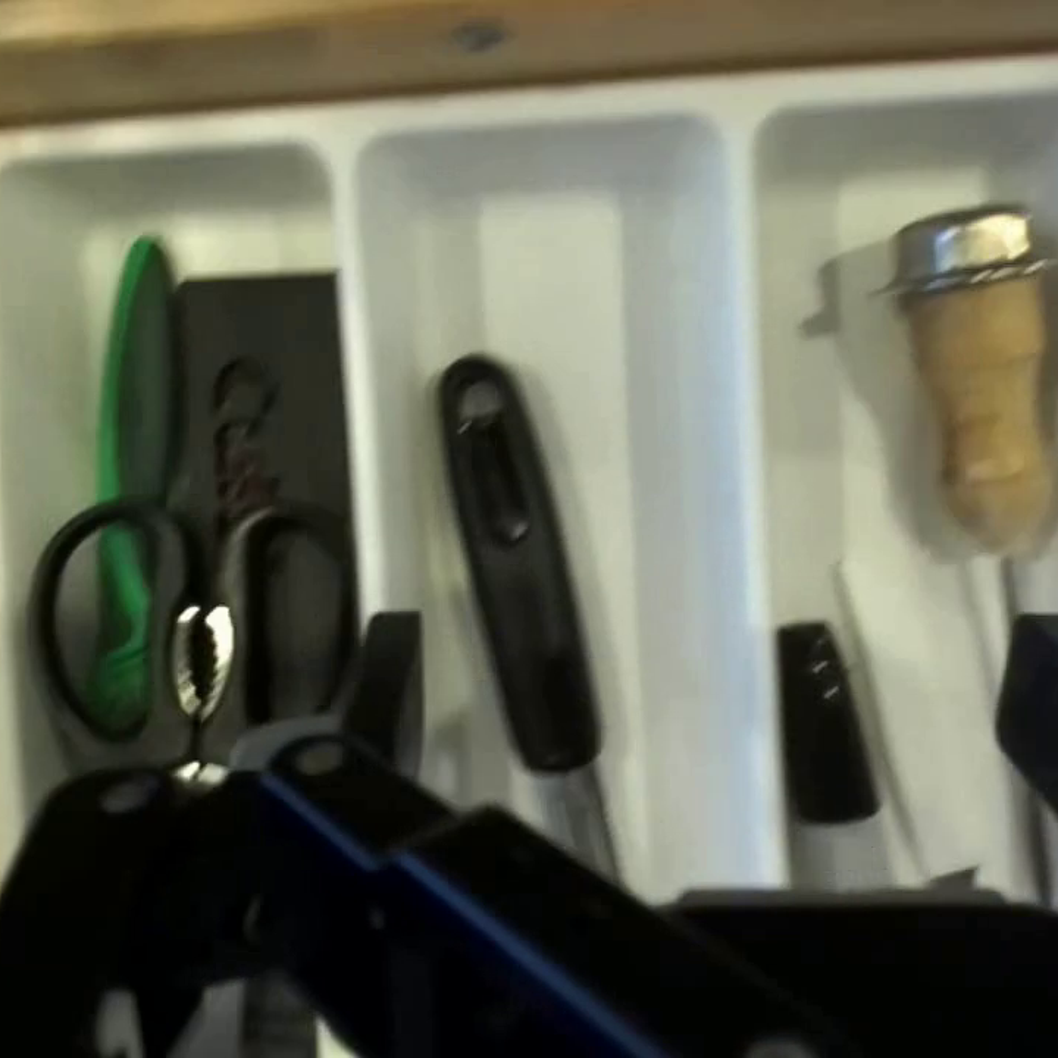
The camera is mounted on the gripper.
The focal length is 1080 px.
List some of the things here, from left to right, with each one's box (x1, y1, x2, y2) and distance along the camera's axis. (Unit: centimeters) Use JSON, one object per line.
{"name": "black handled scissors", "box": [28, 500, 357, 767], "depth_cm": 26.4}
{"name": "green plastic utensil", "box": [85, 237, 181, 738], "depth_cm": 27.8}
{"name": "black handled utensil", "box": [438, 356, 617, 876], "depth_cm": 27.0}
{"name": "black handled utensil", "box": [776, 622, 892, 890], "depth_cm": 27.0}
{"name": "wooden handled tool", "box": [893, 206, 1058, 555], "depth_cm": 24.5}

